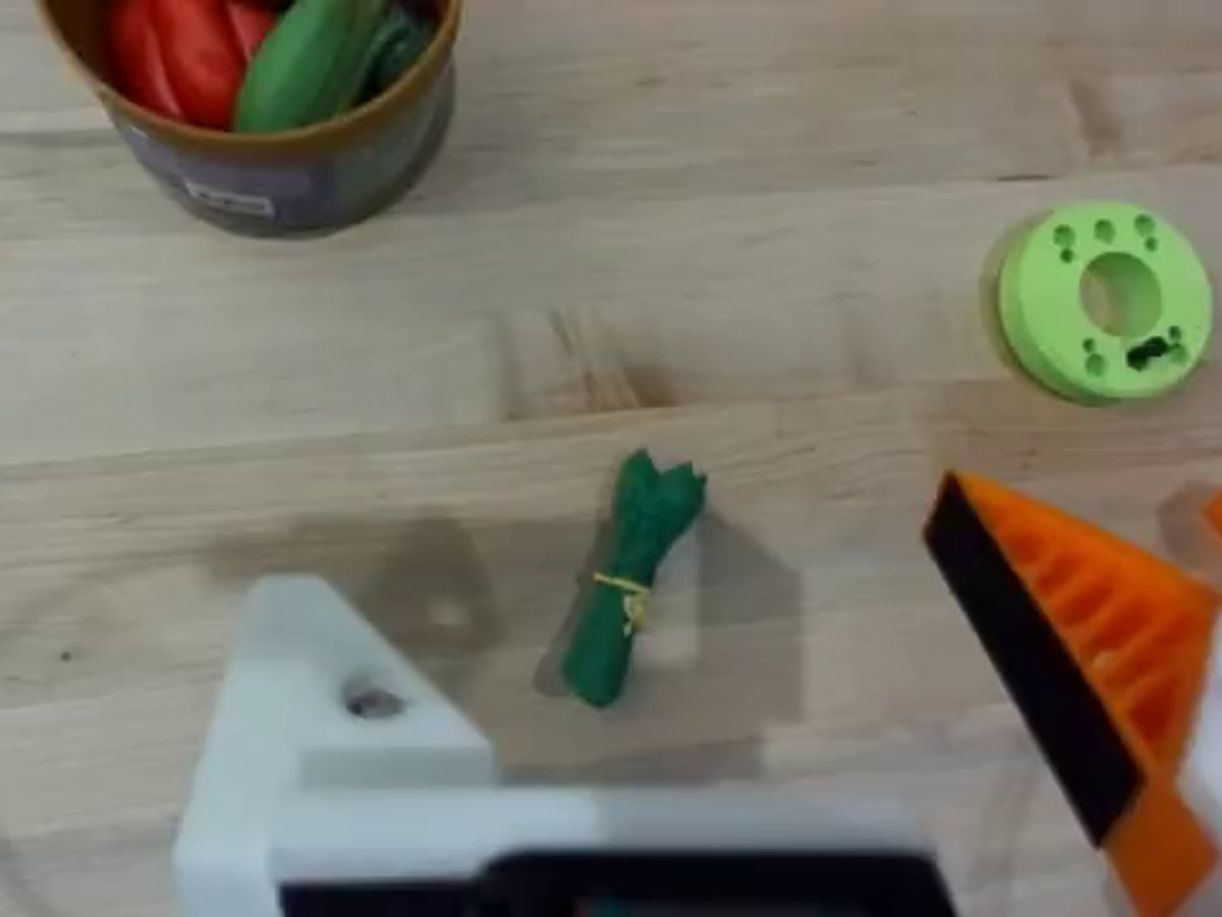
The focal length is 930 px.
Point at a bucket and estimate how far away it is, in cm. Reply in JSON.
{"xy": [309, 179], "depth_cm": 31.8}
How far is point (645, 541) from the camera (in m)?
0.358
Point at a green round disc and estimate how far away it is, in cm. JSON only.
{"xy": [1106, 284], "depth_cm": 41.0}
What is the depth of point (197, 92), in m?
0.331
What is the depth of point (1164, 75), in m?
0.435
